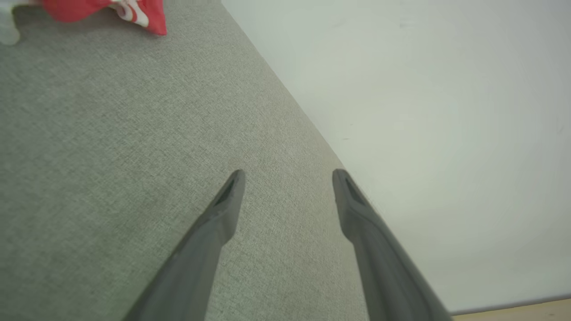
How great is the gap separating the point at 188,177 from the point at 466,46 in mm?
654

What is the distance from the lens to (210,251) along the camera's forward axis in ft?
0.235

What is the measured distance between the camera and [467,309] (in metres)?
1.143

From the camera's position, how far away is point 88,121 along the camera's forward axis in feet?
0.409

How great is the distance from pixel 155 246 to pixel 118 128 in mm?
79

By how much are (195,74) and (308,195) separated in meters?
0.189

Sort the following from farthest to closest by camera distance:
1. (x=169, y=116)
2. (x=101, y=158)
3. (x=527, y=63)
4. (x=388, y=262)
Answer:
(x=527, y=63)
(x=169, y=116)
(x=101, y=158)
(x=388, y=262)

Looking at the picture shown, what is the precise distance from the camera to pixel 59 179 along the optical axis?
0.347 ft

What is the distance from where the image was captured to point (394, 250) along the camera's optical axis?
0.216 feet

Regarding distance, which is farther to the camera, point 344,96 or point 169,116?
point 344,96

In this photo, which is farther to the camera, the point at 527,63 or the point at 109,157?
the point at 527,63

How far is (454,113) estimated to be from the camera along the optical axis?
57.7 centimetres

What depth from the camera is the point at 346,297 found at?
0.866 feet

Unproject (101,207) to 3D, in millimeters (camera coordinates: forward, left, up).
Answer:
(116, 102, -20)

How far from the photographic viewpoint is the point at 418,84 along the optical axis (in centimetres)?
55.4

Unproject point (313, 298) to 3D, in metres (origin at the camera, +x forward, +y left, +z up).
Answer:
(0.219, -0.027, -0.129)

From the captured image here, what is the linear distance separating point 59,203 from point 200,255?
95 millimetres

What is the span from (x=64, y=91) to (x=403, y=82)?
64.3 cm

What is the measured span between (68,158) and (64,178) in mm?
11

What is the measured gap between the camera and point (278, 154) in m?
0.267

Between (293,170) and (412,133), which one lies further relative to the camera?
(412,133)

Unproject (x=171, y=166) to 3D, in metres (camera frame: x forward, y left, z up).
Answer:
(0.155, 0.083, 0.004)

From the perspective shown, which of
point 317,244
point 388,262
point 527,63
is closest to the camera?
point 388,262
